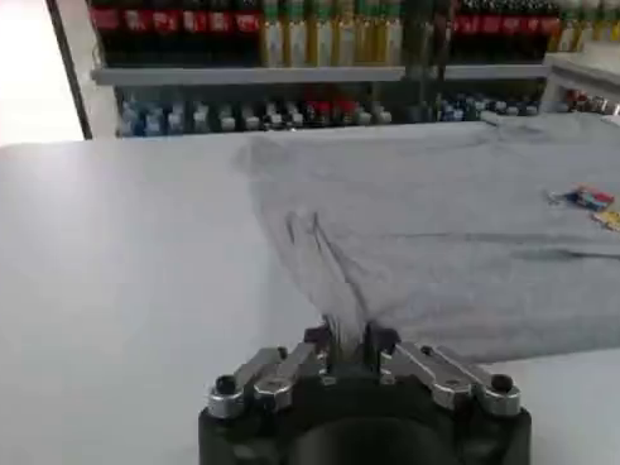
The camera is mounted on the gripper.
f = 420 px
<question>Pick the nearer of pixel 178,118 and pixel 111,350.</question>
<answer>That's pixel 111,350.</answer>
<question>Pick the nearer of pixel 349,329 and pixel 456,119.</question>
<answer>That's pixel 349,329.</answer>
<question>Pick the nearer of pixel 279,32 and pixel 63,432.</question>
<answer>That's pixel 63,432.</answer>
<question>Estimate depth: pixel 66,110.</question>
<answer>The camera is 172.3 centimetres from pixel 66,110.</answer>
<question>How much is the distance from pixel 349,329 to pixel 66,110?</question>
<answer>Roughly 189.1 centimetres.</answer>
<question>Distance from pixel 111,350 to pixel 279,32?</question>
<answer>Best guess: 113.4 centimetres.</answer>
